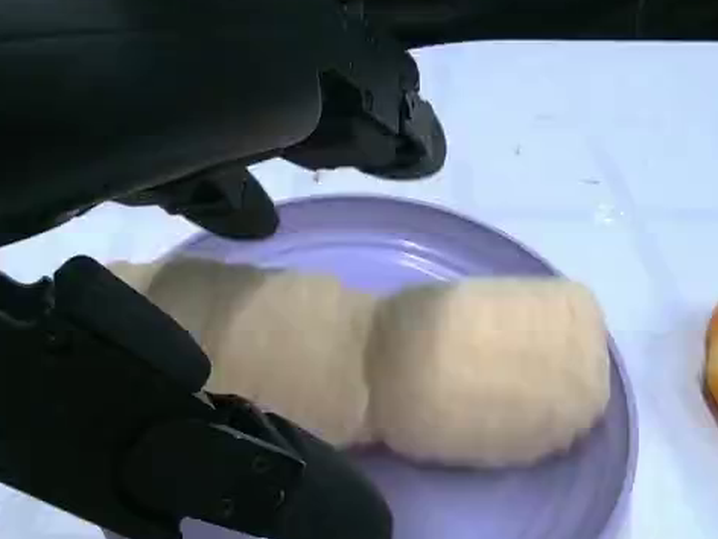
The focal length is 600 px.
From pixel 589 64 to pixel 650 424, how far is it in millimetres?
292

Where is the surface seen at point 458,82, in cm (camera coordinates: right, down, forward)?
(6.8, -12.8, 41.6)

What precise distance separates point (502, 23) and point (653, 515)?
61.3 centimetres

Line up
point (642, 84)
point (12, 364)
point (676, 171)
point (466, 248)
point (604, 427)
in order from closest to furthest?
point (12, 364), point (604, 427), point (466, 248), point (676, 171), point (642, 84)

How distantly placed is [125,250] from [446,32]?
1.765 ft

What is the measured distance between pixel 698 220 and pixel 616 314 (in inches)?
3.41

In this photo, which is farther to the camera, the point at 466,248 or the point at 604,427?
the point at 466,248

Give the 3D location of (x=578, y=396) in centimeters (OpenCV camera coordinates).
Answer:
(7.1, 4.1, 19.5)

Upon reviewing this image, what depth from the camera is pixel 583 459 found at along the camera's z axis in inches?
7.86

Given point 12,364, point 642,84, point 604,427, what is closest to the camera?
point 12,364

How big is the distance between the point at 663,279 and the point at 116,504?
10.37 inches

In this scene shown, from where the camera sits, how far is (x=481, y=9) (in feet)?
2.263

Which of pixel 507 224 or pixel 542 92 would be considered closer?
pixel 507 224

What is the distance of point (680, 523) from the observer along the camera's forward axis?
0.661 ft

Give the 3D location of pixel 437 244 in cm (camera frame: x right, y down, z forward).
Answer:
(3.6, -1.2, 28.1)

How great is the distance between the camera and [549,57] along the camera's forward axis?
441 mm

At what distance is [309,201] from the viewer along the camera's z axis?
286mm

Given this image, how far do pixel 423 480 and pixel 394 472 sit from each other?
0.010 metres

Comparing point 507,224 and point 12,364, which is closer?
point 12,364

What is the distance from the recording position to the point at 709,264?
0.288 m

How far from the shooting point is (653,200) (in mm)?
322

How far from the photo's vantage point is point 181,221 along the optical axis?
1.052 feet

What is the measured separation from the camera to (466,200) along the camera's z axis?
1.069 feet
